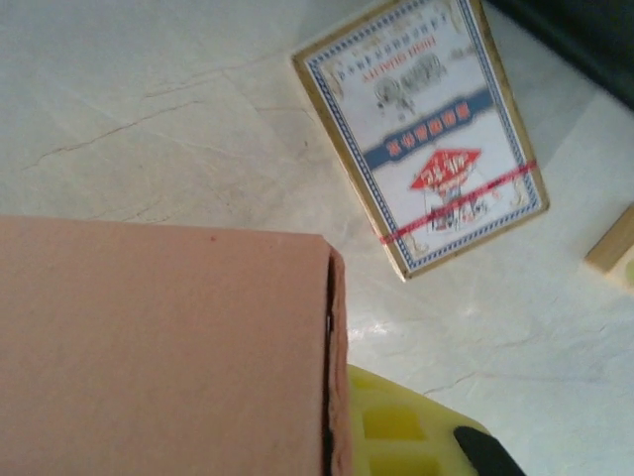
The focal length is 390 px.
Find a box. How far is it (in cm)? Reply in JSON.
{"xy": [406, 84], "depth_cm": 12.2}
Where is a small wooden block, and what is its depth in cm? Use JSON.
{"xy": [610, 255], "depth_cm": 15.7}
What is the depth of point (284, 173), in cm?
14.9
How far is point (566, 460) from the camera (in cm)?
20.4
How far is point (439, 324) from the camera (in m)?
0.17
